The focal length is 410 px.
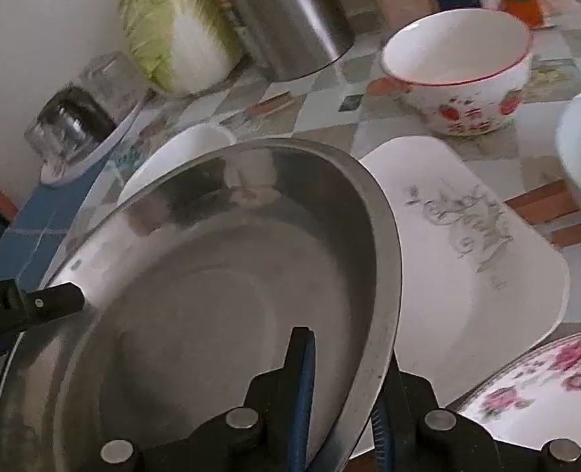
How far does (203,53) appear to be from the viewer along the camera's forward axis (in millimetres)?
466

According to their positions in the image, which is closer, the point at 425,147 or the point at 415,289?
the point at 415,289

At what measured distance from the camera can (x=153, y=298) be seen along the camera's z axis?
22.2 cm

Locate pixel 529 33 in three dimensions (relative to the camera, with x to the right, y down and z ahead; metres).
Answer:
(0.162, -0.142, 0.224)

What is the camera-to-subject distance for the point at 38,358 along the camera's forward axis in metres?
0.206

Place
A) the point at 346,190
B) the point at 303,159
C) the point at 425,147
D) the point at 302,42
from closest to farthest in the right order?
1. the point at 346,190
2. the point at 303,159
3. the point at 425,147
4. the point at 302,42

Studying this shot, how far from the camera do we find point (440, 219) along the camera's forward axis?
0.237 meters

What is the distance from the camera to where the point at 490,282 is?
19.7 cm

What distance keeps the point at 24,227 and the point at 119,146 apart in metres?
0.234

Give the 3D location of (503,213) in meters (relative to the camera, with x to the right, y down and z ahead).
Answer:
(0.115, -0.012, 0.200)

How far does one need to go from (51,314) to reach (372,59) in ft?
1.249

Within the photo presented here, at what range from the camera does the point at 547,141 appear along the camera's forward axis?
0.242 m

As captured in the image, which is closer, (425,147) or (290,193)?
(290,193)

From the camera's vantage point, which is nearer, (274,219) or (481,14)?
(274,219)

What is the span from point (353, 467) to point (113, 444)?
151 millimetres

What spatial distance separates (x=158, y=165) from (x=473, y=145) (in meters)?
0.263

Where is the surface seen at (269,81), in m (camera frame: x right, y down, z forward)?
(-0.028, -0.189, 0.477)

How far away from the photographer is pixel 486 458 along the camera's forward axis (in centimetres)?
6.1

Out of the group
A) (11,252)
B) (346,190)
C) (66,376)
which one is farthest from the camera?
(11,252)

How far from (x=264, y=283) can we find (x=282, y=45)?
33.3 cm

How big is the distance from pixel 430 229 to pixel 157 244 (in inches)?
6.53

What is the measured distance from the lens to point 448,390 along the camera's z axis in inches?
6.53

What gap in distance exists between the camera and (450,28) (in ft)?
0.939
